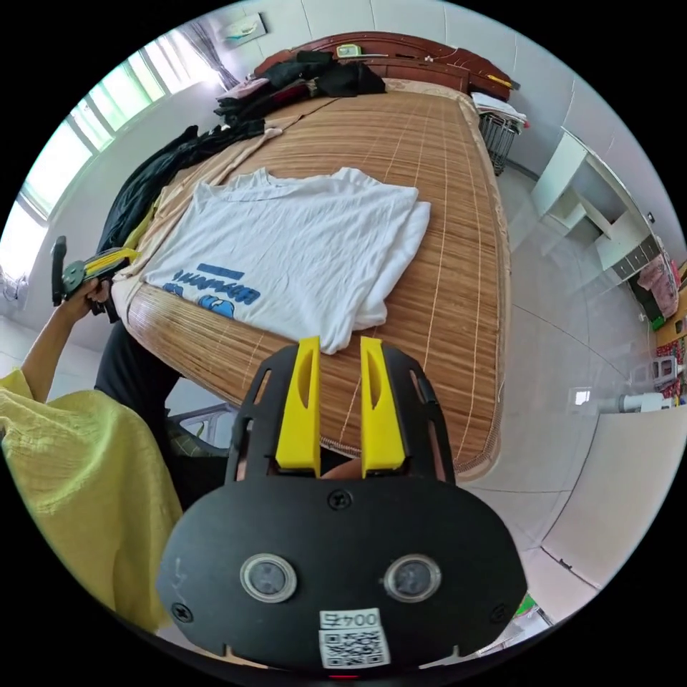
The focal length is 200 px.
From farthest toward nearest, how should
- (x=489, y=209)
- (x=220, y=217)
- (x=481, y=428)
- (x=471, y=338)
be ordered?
(x=220, y=217), (x=489, y=209), (x=471, y=338), (x=481, y=428)

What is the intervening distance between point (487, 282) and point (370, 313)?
0.927 feet

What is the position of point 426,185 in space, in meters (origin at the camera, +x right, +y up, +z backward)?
(0.242, 0.480, -0.443)

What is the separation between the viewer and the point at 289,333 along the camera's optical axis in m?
0.340

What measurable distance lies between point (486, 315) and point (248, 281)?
0.520 m

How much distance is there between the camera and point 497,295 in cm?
34.8

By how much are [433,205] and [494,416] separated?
20.58 inches

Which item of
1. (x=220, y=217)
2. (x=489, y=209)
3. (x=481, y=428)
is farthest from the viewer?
(x=220, y=217)

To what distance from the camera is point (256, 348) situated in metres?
0.344

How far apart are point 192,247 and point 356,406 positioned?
684mm

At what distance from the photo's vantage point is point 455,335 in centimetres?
34.0

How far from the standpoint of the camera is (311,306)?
366 mm

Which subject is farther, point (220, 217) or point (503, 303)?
point (220, 217)

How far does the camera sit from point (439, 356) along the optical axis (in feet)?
1.079

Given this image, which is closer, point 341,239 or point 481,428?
point 481,428

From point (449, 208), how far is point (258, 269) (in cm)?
51.9

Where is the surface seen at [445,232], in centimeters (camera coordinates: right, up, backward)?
(24.3, 27.9, -39.9)

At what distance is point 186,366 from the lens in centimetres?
36.0

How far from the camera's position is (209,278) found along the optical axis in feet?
1.421

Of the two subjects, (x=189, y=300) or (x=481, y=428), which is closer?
(x=481, y=428)

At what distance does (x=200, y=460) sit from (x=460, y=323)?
0.713m

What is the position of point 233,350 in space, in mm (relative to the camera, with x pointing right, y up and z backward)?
(-213, -3, -348)

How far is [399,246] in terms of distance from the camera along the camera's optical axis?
1.276ft
